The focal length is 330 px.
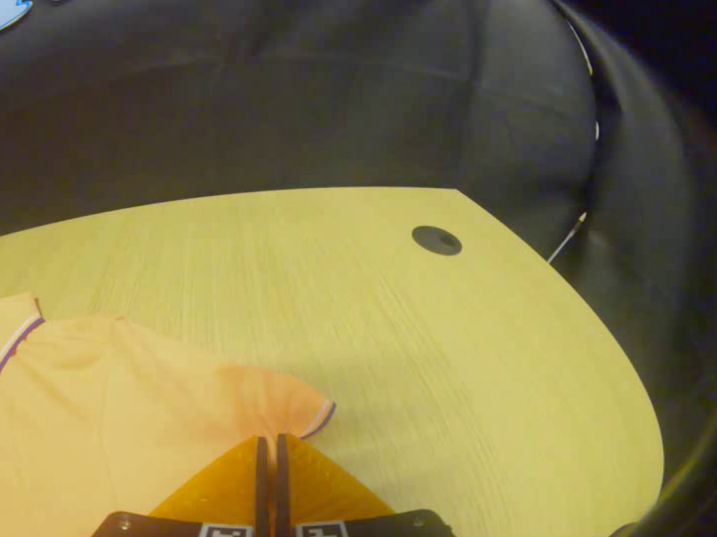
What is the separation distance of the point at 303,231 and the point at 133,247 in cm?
16.3

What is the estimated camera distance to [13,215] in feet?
0.71

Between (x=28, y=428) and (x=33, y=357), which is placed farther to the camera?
(x=33, y=357)

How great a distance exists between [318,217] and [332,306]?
0.464ft

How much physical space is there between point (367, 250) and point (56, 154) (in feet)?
1.21

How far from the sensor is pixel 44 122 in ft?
0.60

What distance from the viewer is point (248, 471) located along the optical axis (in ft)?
0.29

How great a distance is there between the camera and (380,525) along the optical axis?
5.8 centimetres

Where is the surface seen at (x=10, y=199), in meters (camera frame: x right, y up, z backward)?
(-0.411, 0.124, -0.204)

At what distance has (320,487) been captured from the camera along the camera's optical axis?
0.273 ft

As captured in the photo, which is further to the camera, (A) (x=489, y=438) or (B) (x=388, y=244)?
(B) (x=388, y=244)

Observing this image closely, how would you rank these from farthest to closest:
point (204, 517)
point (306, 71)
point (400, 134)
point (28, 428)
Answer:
point (400, 134), point (306, 71), point (28, 428), point (204, 517)

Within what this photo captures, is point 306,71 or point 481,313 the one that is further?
point 306,71

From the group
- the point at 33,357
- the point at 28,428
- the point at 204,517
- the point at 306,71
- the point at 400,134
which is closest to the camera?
the point at 204,517

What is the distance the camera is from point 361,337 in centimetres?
19.6

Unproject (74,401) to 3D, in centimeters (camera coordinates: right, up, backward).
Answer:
(-15.8, -8.5, -11.1)

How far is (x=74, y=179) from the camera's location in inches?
9.66

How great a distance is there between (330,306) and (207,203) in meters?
0.22

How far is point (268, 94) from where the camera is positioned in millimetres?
293

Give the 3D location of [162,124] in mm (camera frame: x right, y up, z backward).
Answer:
(-193, 187, -264)

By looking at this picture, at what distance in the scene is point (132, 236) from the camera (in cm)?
25.4

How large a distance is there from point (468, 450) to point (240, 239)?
0.847ft

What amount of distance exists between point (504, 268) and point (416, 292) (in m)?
0.11
